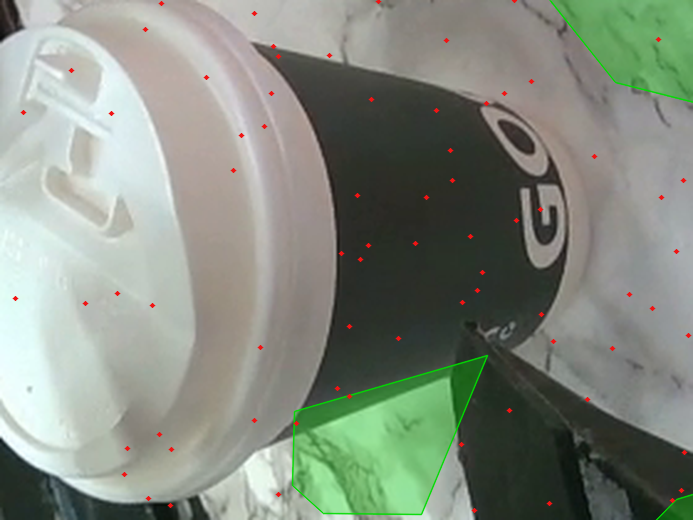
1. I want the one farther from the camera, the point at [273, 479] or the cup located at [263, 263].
The point at [273, 479] is more distant.
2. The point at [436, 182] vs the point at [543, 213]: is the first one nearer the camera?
Yep
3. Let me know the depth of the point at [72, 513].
0.421 meters from the camera.
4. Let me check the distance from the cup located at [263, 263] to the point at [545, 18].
Somewhere around 0.124 meters.
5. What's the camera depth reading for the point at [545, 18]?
Close to 0.237 meters.
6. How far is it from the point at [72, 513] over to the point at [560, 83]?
About 0.295 meters apart.
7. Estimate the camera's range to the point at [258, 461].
Approximately 0.327 meters.
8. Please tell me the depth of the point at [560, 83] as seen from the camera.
The depth is 0.236 meters.
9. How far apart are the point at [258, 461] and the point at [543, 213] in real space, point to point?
approx 0.153 meters
